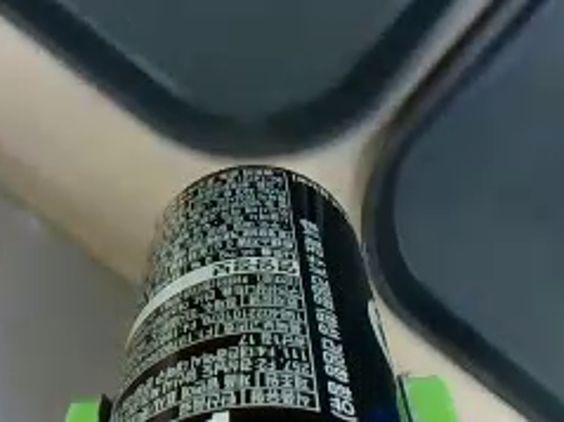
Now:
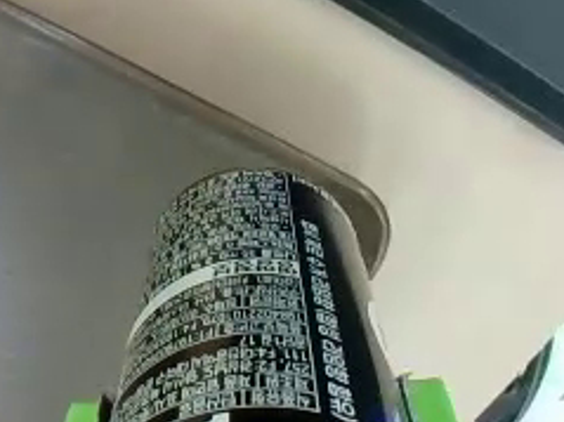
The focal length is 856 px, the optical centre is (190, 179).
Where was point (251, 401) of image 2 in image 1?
on the gripper
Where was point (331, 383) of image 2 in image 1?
on the gripper
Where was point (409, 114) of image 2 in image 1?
out of view
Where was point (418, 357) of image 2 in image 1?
out of view
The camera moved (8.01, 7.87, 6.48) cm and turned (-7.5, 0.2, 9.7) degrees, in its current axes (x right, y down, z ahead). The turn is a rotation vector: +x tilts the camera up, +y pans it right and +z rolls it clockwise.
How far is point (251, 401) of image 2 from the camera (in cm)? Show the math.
In image 1: it moves with the camera, so can't triangulate
Depth by eye ≈ 11.2 cm
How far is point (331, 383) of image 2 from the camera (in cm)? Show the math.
In image 1: it moves with the camera, so can't triangulate
Depth by eye ≈ 11.7 cm
